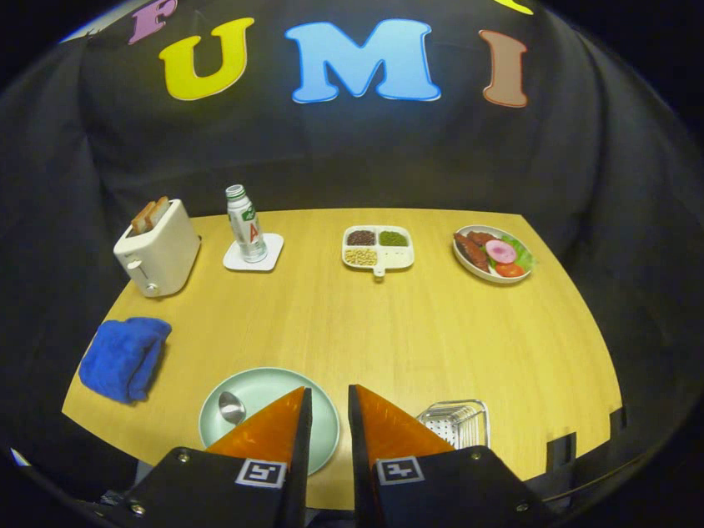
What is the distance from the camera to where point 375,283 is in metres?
0.53

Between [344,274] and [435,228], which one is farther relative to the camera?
[435,228]

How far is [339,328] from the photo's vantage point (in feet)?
1.45

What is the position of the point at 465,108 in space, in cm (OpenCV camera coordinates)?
(29.6, -45.7, 52.7)

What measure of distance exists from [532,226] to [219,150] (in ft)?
3.29

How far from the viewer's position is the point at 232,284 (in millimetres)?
517

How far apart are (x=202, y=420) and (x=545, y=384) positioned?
0.54 metres

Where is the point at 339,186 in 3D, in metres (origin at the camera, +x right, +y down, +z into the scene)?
(-0.032, -0.238, 0.691)

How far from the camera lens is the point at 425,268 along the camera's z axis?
22.07 inches

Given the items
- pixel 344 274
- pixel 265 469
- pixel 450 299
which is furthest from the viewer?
pixel 344 274

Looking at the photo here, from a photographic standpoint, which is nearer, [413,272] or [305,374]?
[305,374]

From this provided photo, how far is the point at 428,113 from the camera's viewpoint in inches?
21.42

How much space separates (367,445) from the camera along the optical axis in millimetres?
79

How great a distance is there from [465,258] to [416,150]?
336 millimetres

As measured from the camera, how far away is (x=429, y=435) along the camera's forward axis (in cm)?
8.2

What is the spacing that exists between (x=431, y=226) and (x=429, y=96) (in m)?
0.40

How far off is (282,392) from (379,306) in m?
0.24

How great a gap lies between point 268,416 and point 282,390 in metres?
0.28

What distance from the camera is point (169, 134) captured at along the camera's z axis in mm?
530

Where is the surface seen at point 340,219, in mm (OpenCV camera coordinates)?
(-29, -135, 707)

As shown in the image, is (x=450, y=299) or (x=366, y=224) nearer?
(x=450, y=299)

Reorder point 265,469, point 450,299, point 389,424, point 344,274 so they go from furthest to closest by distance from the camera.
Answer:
point 344,274, point 450,299, point 389,424, point 265,469

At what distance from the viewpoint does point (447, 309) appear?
0.47 m
